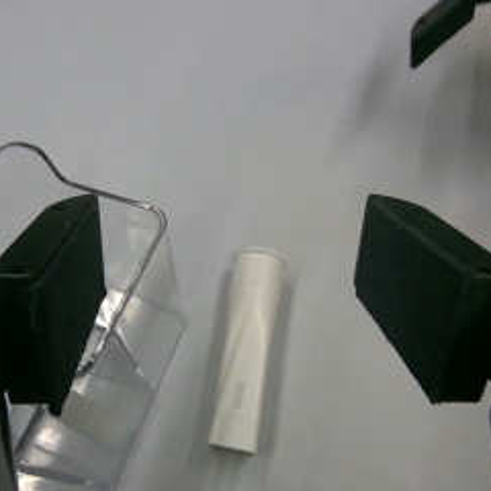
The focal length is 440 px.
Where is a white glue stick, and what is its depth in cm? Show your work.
Location: (258, 264)
Endpoints: (230, 447), (261, 251)
Size in the image = √((261 - 230)² + (447 - 251)²) = 198 px
True size ≈ 8.6 cm
Depth = focal length · true size / size in the image = 440 · 8.6 / 198 = 19.1 cm
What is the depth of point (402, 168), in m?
0.262
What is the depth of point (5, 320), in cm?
7.4
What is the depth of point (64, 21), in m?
0.364
